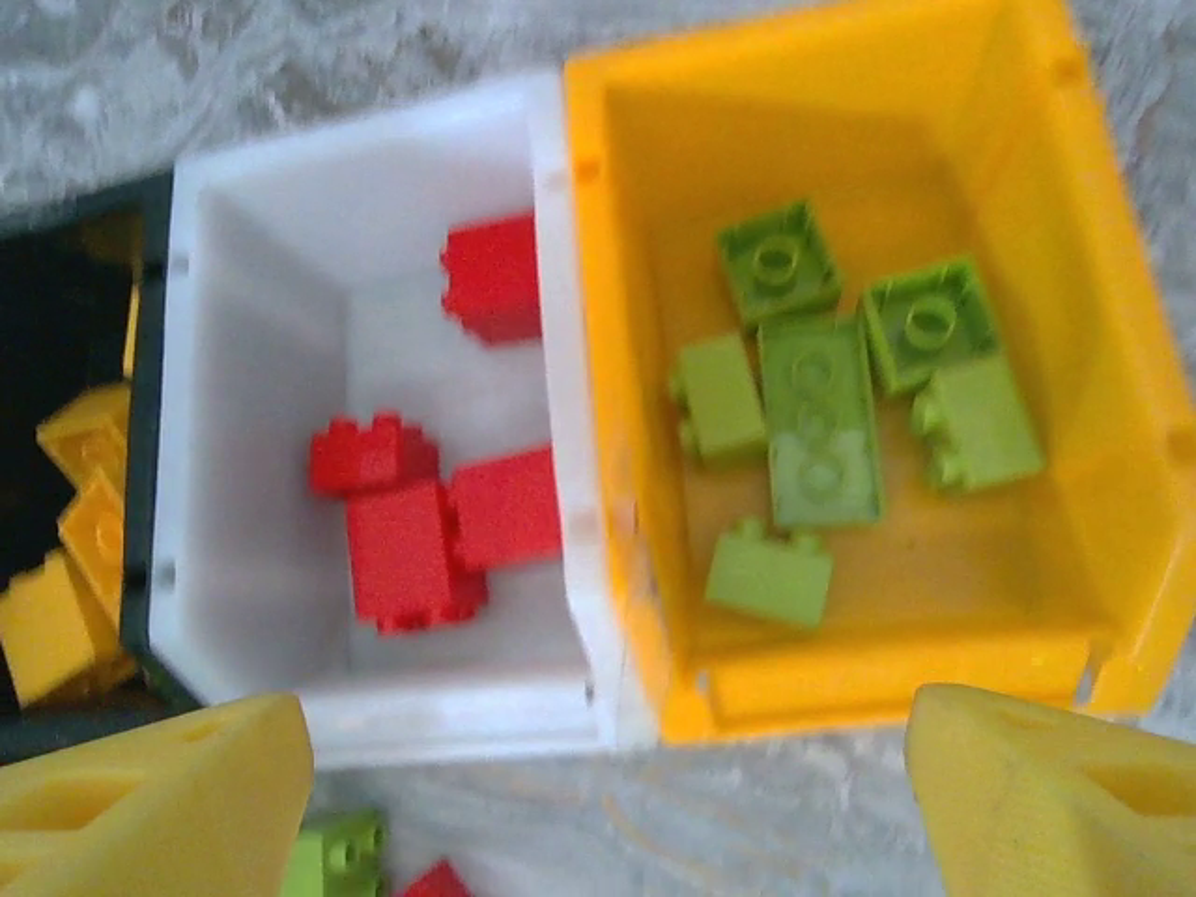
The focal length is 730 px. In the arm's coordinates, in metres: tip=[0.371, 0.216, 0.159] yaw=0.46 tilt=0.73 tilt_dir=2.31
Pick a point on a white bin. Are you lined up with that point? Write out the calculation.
White bin: at (357, 722)
Where the gripper would land if it went straight down: (699, 684)
Error right in the image ≈ -0.097 m
Error up in the image ≈ -0.010 m
Image right, in the arm's axes = (cos(yaw), sin(yaw)) = (cos(0.46), sin(0.46)) = (0.896, 0.444)
Image up, in the arm's axes = (-sin(yaw), cos(yaw)) = (-0.444, 0.896)
Move = error right × image right + error up × image up = -0.097 × (0.896, 0.444) + (-0.010) × (-0.444, 0.896) = (-0.082, -0.052) m
New position = tip + move = (0.371, 0.216) + (-0.082, -0.052) = (0.289, 0.164) m
Length of the move = √((-0.082)² + (-0.052)²) = 0.097 m
Lined up (within 0.02 m)? 0.097 ≥ 0.02, so no
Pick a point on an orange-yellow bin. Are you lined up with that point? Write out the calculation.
Orange-yellow bin: at (897, 683)
Where the gripper would land if it went straight down: (699, 684)
Error right in the image ≈ 0.047 m
Error up in the image ≈ -0.001 m
Image right, in the arm's axes = (cos(yaw), sin(yaw)) = (cos(0.46), sin(0.46)) = (0.896, 0.444)
Image up, in the arm's axes = (-sin(yaw), cos(yaw)) = (-0.444, 0.896)
Move = error right × image right + error up × image up = 0.047 × (0.896, 0.444) + (-0.001) × (-0.444, 0.896) = (0.043, 0.020) m
New position = tip + move = (0.371, 0.216) + (0.043, 0.020) = (0.414, 0.236) m
Length of the move = √(0.043² + 0.020²) = 0.047 m
Lined up (within 0.02 m)? 0.047 ≥ 0.02, so no
